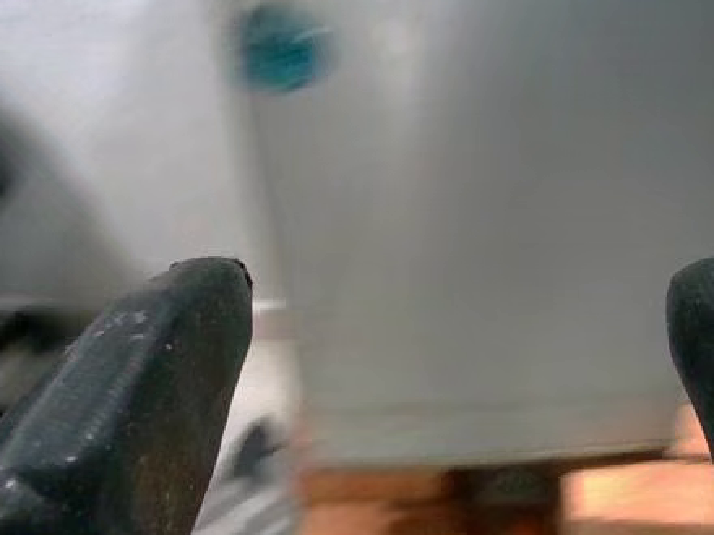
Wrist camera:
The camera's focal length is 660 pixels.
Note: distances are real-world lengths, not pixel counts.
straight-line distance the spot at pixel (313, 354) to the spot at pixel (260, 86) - 27.7 centimeters.
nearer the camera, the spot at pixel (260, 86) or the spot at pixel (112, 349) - The spot at pixel (112, 349).
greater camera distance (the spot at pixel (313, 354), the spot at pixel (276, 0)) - The spot at pixel (313, 354).
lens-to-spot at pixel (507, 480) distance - 93.7 centimeters.
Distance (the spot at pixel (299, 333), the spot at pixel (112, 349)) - 58.7 centimeters.
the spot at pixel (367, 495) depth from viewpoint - 88.8 centimeters.
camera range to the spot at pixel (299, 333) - 65.5 centimeters.
